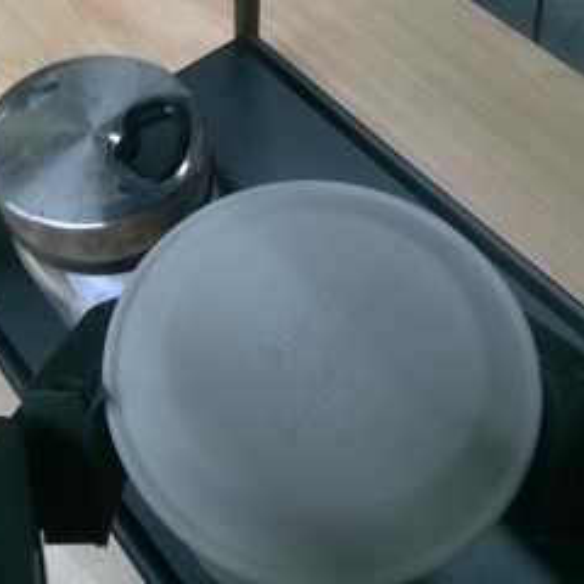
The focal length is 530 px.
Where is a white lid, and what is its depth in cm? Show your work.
Pixel: (324, 390)
Edge pixels: (105, 382), (538, 382)
Apparent span = 538 - 105 = 433 px
True span: about 6.0 cm
Depth = focal length * true span / apparent span = 530 * 6.0 / 433 = 7.3 cm
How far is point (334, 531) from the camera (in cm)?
6.4
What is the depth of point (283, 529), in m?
0.064
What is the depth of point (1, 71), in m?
0.302
